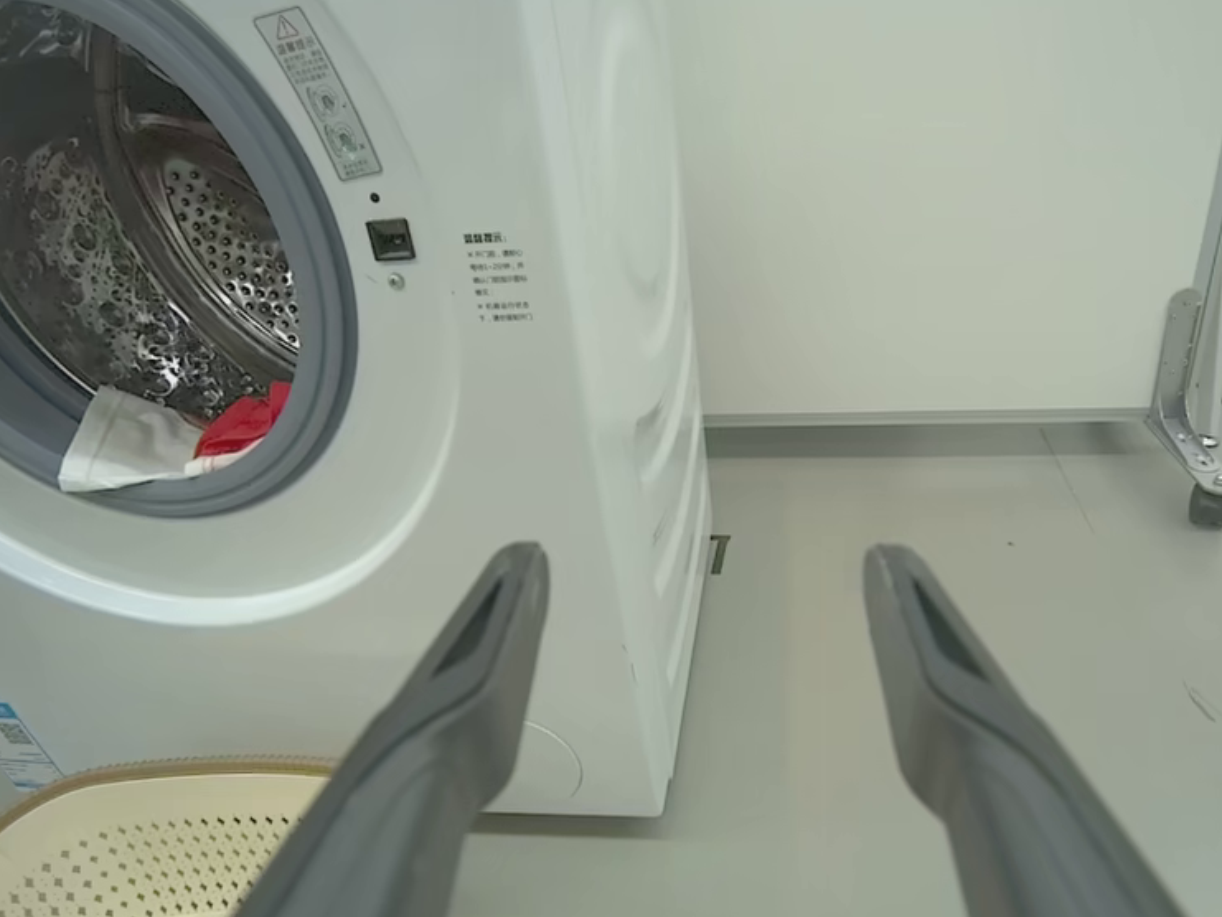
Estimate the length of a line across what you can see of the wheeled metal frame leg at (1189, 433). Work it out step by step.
Physical span ~ 25.4 cm
Edges: (1166, 318), (1209, 526)
Apparent span = sqrt((1209 - 1166)**2 + (526 - 318)**2) = 212 px
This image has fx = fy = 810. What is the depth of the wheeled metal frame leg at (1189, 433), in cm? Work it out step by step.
Depth = focal length * physical span / apparent span = 810 * 25.4 / 212 = 97.0 cm
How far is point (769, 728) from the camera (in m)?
0.742
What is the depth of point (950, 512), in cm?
102.0
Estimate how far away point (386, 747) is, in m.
0.076
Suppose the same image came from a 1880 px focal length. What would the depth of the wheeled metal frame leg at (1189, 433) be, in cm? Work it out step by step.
Depth = focal length * physical span / apparent span = 1880 * 25.4 / 212 = 225.2 cm
